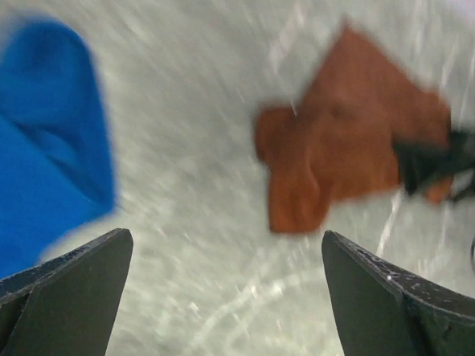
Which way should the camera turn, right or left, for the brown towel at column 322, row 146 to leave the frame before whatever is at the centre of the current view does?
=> left
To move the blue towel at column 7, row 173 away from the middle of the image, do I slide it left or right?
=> left
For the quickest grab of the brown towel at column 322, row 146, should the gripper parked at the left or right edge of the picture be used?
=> right
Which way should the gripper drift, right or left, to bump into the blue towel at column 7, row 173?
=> left
